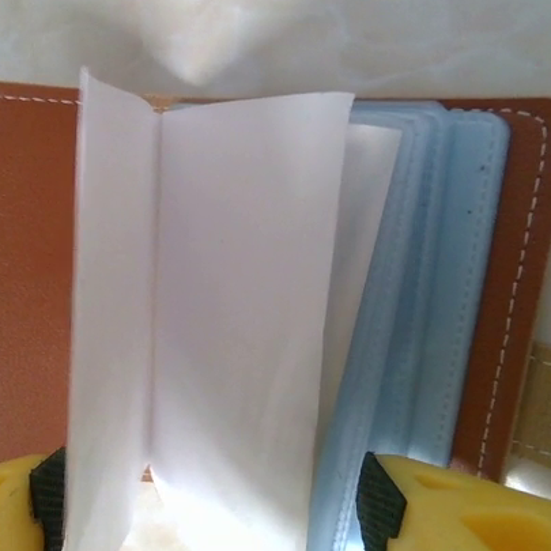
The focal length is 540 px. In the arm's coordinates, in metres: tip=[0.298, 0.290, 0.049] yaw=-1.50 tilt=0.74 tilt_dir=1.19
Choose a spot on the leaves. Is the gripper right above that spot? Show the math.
Leaves: pixel (237, 301)
Going straight down, the gripper lands at: (250, 456)
Error right in the image ≈ -0.003 m
Error up in the image ≈ 0.030 m
Image right, in the arm's axes = (cos(yaw), sin(yaw)) = (cos(-1.50), sin(-1.50)) = (0.071, -0.997)
Image up, in the arm's axes = (-sin(yaw), cos(yaw)) = (0.997, 0.071)
Move = error right · image right + error up · image up = -0.003 · (0.071, -0.997) + 0.030 · (0.997, 0.071) = (0.030, 0.005) m
Goal = tip + move = (0.298, 0.290) + (0.030, 0.005) = (0.328, 0.295) m
Length of the move = √(0.030² + 0.005²) = 0.030 m
Lined up (within 0.02 m)? 0.030 ≥ 0.02, so no
